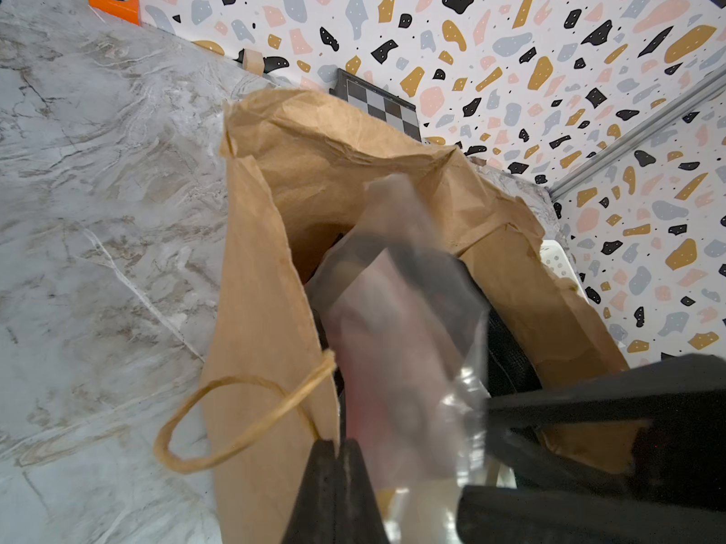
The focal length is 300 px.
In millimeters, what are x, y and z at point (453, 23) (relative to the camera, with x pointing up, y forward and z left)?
(390, 539, -148)

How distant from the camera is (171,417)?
10.77 inches

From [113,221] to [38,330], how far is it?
12.2 centimetres

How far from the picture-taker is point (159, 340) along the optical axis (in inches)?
11.63

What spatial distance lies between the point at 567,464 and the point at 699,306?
0.826 m

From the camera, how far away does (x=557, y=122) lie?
2.433ft

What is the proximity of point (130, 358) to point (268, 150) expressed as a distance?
267 mm

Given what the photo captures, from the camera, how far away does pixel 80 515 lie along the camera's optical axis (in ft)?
0.730

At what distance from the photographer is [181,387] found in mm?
290

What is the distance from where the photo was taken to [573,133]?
77.5 cm

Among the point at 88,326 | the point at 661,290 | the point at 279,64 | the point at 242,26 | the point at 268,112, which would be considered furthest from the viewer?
the point at 661,290

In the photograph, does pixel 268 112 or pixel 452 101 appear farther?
pixel 452 101

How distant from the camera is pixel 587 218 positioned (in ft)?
2.825

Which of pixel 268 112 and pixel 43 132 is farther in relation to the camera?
pixel 43 132

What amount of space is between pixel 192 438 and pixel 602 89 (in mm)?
923

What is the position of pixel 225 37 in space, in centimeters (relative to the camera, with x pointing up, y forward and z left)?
(36.4, 50.1, 23.0)

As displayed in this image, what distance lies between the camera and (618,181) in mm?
814
